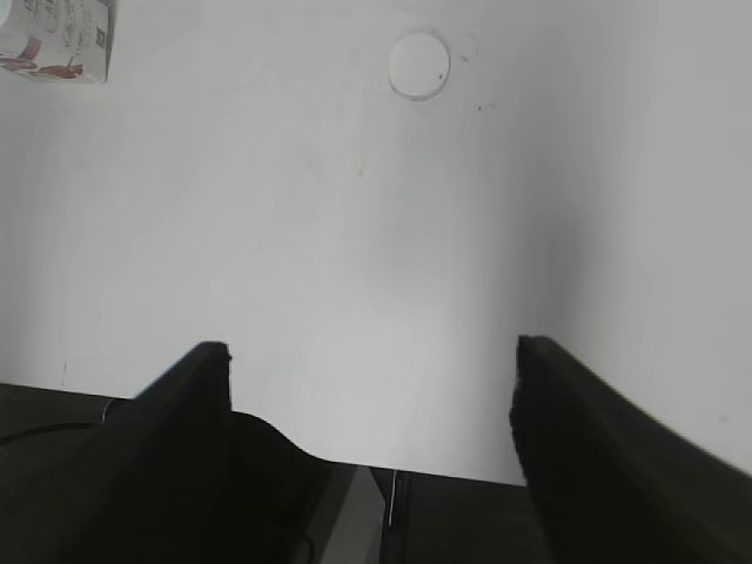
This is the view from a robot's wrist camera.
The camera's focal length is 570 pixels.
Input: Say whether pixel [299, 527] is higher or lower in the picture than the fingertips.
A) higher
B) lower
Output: B)
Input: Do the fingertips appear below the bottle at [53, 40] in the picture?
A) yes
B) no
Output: A)
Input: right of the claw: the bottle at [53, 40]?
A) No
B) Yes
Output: A)
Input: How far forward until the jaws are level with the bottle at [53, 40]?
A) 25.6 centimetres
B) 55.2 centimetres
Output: A)
